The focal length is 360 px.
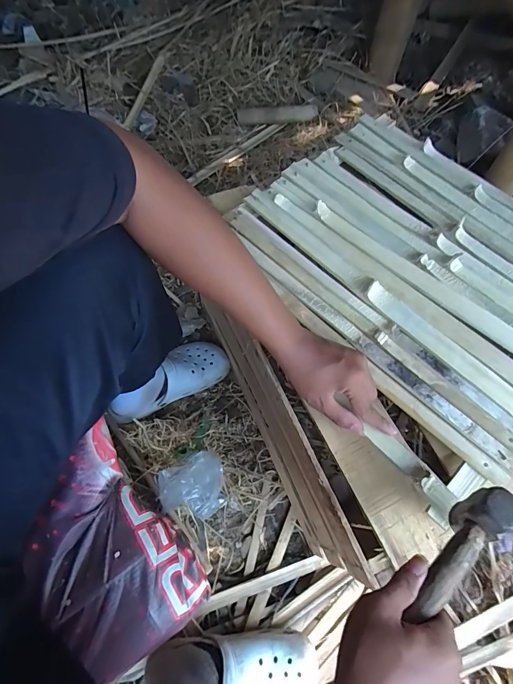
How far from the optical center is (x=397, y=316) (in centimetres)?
48.7

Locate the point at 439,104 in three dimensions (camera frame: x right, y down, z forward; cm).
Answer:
(57.0, -74.1, 113.2)

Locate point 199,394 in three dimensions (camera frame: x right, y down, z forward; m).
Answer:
(-0.126, 0.117, 0.808)

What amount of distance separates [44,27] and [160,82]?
0.51 m

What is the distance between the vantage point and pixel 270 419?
0.78 meters

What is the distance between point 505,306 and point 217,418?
552 millimetres

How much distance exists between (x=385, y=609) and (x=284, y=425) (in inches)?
9.77

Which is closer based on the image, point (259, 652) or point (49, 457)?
point (49, 457)

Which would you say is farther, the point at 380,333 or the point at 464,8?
the point at 464,8

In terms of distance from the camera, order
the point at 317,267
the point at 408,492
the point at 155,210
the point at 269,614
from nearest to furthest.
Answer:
the point at 155,210 < the point at 408,492 < the point at 317,267 < the point at 269,614

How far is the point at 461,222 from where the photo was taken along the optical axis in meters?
0.55

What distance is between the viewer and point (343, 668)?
26.0 cm

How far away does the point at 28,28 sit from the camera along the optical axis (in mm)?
1135

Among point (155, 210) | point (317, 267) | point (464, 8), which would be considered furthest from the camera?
point (464, 8)

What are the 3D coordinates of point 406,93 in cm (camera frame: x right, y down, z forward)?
(41.7, -68.9, 100.8)

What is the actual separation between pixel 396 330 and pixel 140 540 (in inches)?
17.26

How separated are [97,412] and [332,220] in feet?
1.38

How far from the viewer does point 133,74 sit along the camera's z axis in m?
1.09

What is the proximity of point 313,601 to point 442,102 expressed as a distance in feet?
4.56

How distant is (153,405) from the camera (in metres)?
0.74

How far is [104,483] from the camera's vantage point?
0.50 m

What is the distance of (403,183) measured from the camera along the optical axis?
1.970 ft

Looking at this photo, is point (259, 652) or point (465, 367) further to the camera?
point (259, 652)
